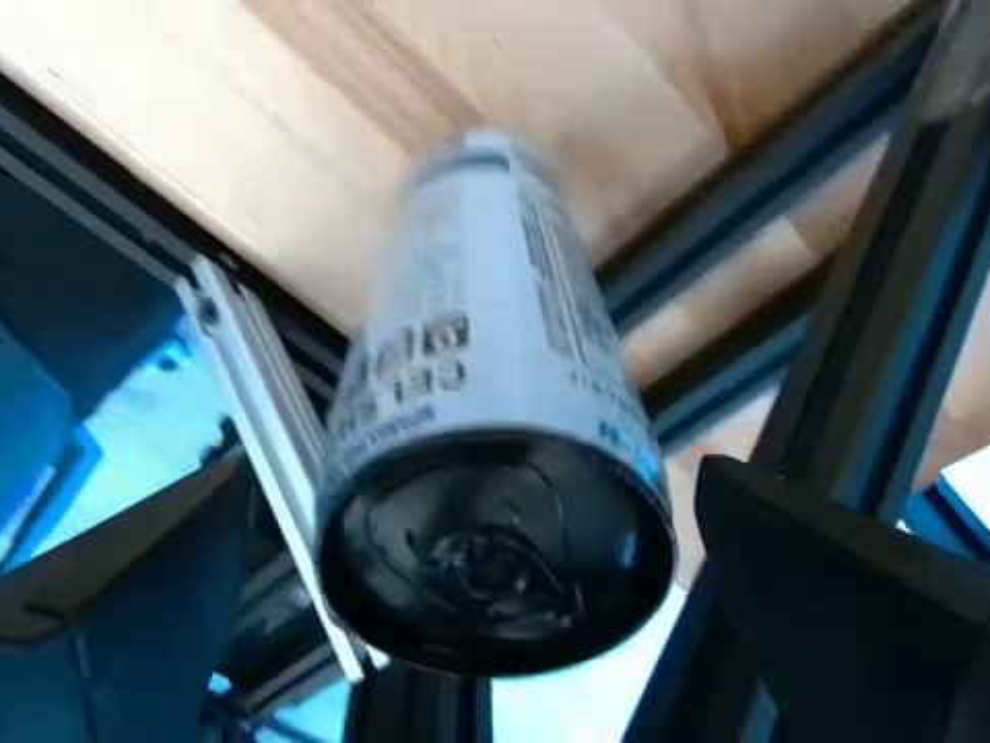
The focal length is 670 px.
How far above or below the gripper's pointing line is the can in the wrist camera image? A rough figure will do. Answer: Down by 5 mm
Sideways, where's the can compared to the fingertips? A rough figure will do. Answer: Right by 1 mm
